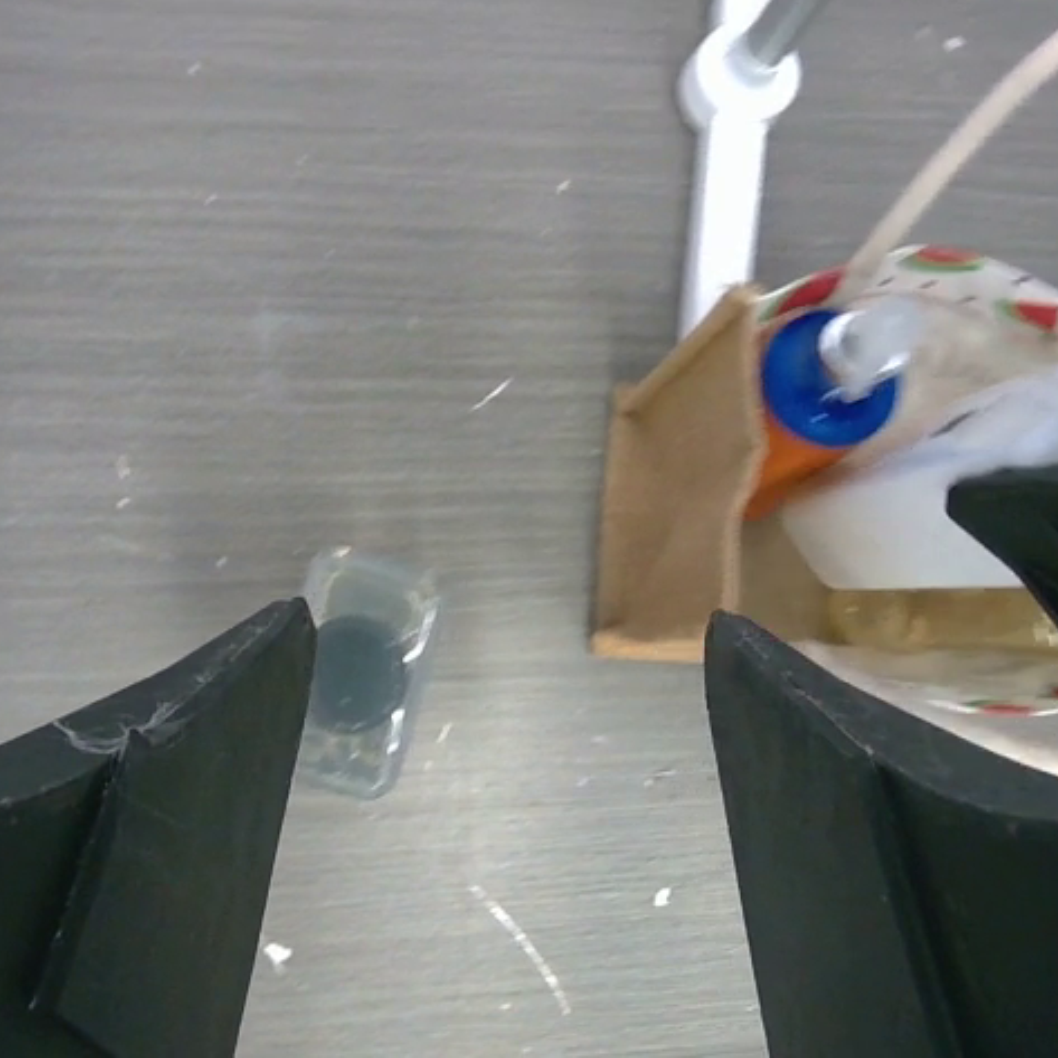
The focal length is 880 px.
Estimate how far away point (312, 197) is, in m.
0.456
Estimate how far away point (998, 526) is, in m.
0.238
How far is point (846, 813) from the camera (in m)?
0.086
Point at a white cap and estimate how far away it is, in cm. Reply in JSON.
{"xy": [864, 347], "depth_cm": 31.3}
